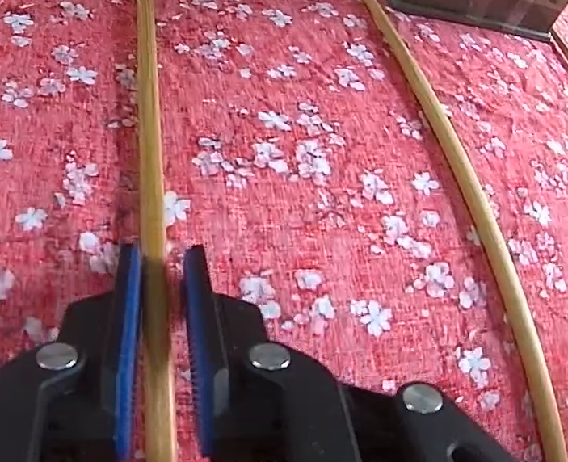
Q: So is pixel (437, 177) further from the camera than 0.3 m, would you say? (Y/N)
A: N
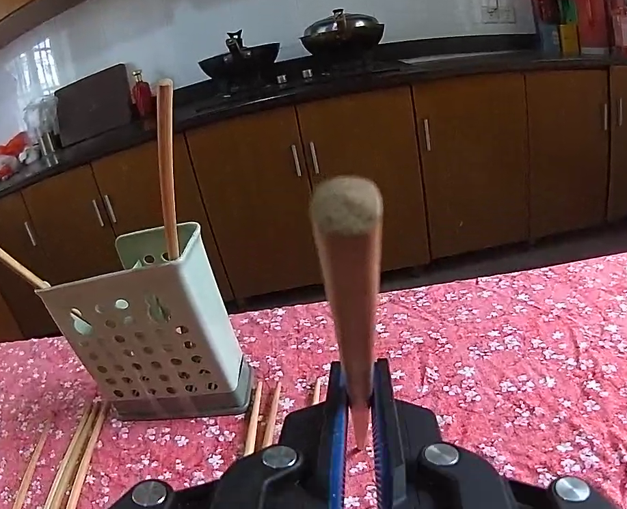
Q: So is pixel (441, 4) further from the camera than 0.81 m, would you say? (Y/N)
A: Y
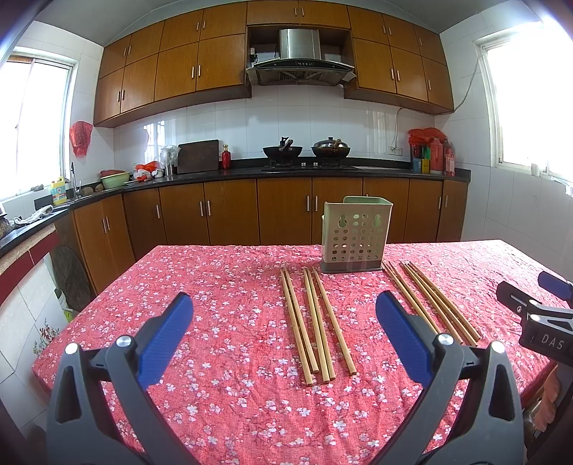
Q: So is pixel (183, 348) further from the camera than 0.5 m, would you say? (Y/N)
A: N
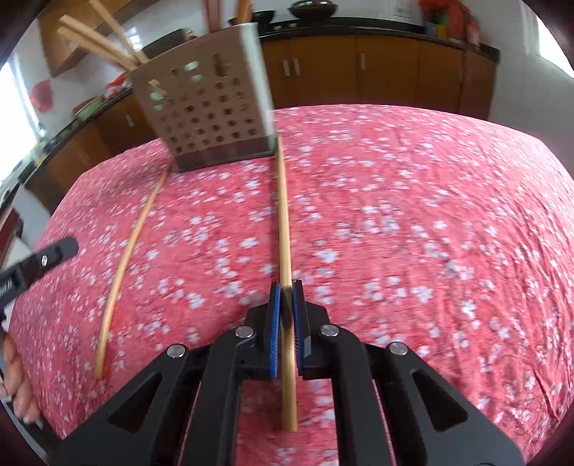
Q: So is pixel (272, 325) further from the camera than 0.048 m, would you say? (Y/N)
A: Y
